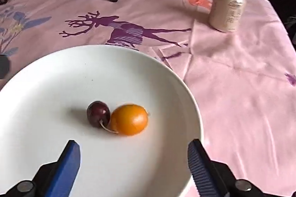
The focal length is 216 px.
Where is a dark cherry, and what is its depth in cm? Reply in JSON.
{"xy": [98, 113], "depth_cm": 24.0}
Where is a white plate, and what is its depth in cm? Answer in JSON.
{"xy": [33, 106], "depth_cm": 26.5}
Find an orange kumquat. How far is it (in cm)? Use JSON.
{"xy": [130, 120], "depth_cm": 22.7}
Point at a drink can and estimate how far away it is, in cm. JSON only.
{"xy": [228, 8], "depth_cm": 35.8}
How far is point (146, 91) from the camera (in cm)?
28.0
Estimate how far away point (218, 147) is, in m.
0.236
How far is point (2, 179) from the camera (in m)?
0.184
